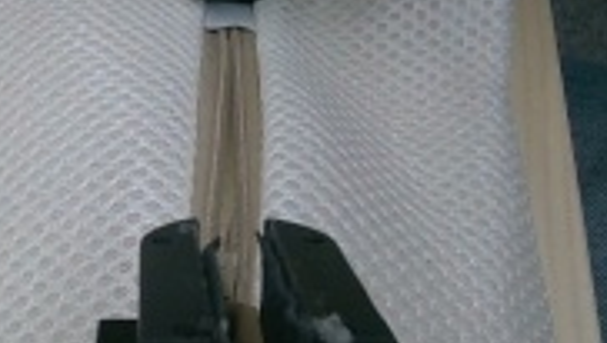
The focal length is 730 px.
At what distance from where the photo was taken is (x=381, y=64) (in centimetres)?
18.5

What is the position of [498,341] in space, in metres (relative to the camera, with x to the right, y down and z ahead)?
(0.038, 0.034, 0.150)

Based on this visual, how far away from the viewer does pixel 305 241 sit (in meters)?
0.100

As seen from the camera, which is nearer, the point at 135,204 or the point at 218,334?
the point at 218,334

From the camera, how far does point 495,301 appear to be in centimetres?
15.5

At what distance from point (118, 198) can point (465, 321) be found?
0.254ft

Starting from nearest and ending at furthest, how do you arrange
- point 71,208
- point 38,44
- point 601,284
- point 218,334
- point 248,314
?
1. point 218,334
2. point 248,314
3. point 71,208
4. point 38,44
5. point 601,284

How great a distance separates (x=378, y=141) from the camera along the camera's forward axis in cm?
17.3

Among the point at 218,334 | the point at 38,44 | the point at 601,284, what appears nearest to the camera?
the point at 218,334

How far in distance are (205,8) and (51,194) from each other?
0.065m

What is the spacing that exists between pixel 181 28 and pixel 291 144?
46 millimetres

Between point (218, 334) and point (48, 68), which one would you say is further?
point (48, 68)

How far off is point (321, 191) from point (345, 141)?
1.6 centimetres

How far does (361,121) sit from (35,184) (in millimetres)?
77

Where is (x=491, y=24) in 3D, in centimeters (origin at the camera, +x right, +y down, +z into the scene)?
(4.4, -3.5, 19.0)

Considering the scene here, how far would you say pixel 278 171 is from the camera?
0.162 m

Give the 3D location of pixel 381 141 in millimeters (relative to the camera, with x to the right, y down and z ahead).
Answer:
(17, -7, 173)

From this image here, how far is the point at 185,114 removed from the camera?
0.173 meters

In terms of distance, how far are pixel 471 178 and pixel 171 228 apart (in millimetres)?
87

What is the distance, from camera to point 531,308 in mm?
159

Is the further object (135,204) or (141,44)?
(141,44)

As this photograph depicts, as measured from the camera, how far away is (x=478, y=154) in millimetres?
175

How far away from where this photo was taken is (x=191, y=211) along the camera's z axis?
6.26 inches
